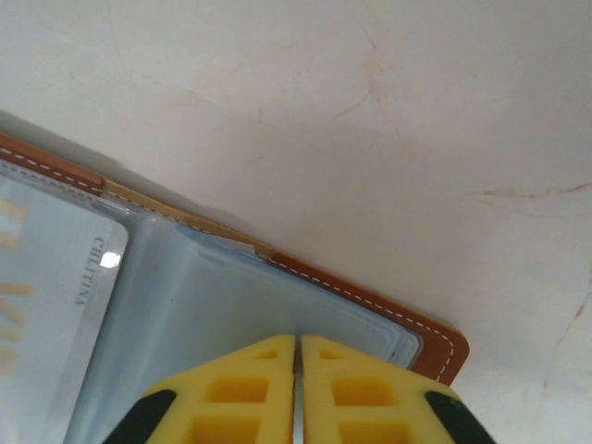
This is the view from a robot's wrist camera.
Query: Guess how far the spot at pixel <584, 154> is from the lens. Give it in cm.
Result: 8.9 cm
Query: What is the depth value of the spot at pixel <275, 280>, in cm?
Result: 8.9 cm
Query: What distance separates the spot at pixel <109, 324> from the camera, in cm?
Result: 9.2 cm
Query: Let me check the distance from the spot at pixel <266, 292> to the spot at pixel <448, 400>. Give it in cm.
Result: 4.5 cm
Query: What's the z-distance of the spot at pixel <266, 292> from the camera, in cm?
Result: 8.9 cm
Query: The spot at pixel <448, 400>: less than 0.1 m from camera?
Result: yes
